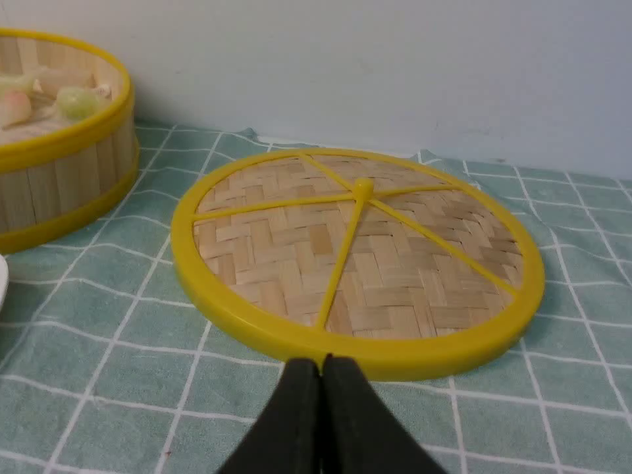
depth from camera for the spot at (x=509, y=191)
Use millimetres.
540 millimetres
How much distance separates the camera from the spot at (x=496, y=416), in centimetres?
11.0 centimetres
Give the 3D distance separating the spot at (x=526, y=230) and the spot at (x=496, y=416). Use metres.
0.352 metres
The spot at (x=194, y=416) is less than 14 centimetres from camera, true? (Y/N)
N
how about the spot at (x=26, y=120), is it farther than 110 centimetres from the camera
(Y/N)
N
